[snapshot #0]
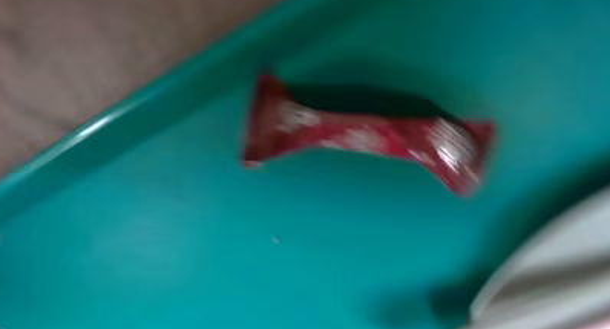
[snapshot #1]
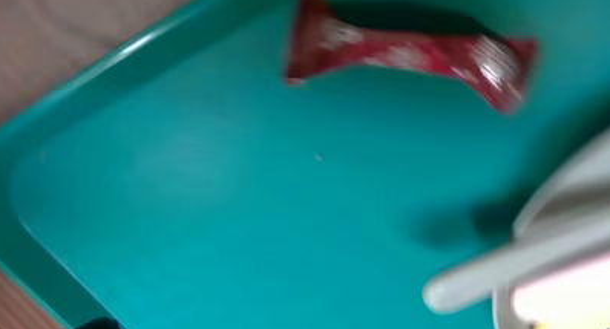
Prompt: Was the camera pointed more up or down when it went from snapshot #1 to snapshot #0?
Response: up

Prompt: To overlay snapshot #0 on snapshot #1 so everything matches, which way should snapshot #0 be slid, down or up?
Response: up

